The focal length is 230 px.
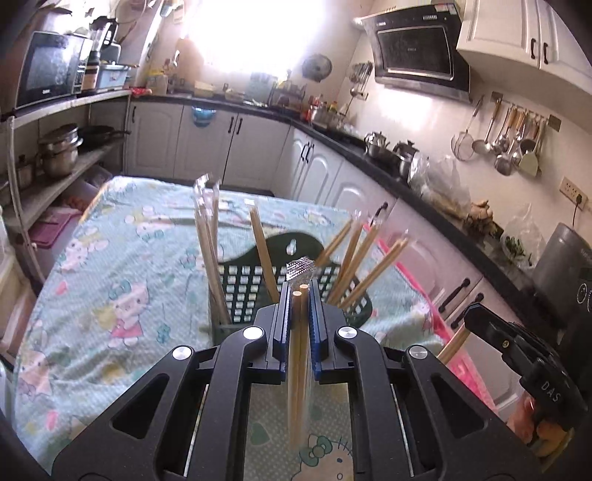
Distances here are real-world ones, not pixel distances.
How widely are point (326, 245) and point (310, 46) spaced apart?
2167 millimetres

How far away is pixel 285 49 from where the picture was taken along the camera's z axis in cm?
168.0

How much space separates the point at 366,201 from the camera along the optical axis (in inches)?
33.69

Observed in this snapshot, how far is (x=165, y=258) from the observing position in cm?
34.6

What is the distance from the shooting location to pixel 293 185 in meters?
1.51

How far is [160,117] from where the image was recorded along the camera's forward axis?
4.085 ft

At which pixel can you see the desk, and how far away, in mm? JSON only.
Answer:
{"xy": [111, 259], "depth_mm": 291}

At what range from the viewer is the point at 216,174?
1.68m

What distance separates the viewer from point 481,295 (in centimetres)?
40.6

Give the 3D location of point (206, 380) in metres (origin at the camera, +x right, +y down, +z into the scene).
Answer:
(-0.030, 0.048, 0.061)

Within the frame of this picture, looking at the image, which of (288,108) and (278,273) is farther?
(288,108)

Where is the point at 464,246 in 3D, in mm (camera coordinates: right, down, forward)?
(426, 27, 459)

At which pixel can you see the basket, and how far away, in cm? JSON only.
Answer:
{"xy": [241, 292], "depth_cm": 25.7}

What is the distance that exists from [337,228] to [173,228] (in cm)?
43.2

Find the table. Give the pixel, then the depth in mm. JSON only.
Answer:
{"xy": [111, 281], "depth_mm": 260}

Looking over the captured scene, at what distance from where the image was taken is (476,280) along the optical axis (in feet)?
1.43

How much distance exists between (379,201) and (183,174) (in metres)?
1.46

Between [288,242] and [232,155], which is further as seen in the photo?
[232,155]

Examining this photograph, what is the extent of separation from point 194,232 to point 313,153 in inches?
40.32

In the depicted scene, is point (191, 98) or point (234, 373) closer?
point (234, 373)
